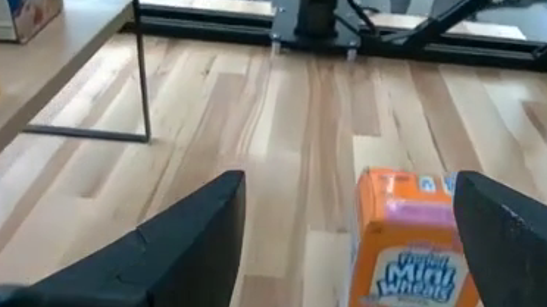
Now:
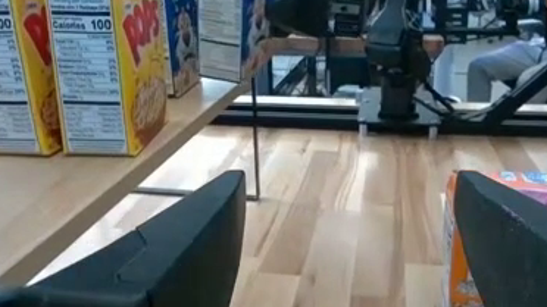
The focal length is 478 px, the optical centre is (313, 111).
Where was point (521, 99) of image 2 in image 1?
[447, 23]
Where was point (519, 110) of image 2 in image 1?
[443, 33]
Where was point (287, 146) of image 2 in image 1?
[188, 65]
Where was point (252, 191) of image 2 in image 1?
[141, 129]
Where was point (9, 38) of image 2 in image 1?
out of view
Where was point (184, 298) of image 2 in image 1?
on the gripper
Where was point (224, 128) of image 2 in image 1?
[115, 36]
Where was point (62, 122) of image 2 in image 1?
out of view
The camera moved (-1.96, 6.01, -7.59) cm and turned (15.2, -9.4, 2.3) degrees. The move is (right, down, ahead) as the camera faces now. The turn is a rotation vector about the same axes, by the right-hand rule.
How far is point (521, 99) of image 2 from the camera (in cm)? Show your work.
Match in image 1: (447, 23)
Lens distortion: small
Corrected for the turn = (447, 23) rotated by (-15.2, 9.4, -2.3) degrees = (533, 142)
Shift in y = 142 − 99 = 43 px
Pixels from centre = 142 − 111 = 31 px
Depth = (focal length × move down − pixels from centre × move ahead) ÷ shift = (478 × 6.01 − 31 × (-7.59)) ÷ 43 = (2872.78 − (-235.29)) ÷ 43 = 3108.07 ÷ 43 = 72.3 cm
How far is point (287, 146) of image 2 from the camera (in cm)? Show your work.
Match in image 1: (188, 65)
Lens distortion: small
Corrected for the turn = (188, 65) rotated by (-15.2, 9.4, -2.3) degrees = (269, 196)
Shift in y = 196 − 146 = 50 px
Pixels from centre = 196 − 111 = 85 px
Depth = (focal length × move down − pixels from centre × move ahead) ÷ shift = (478 × 6.01 − 85 × (-7.59)) ÷ 50 = (2872.78 − (-645.15)) ÷ 50 = 3517.93 ÷ 50 = 70.4 cm
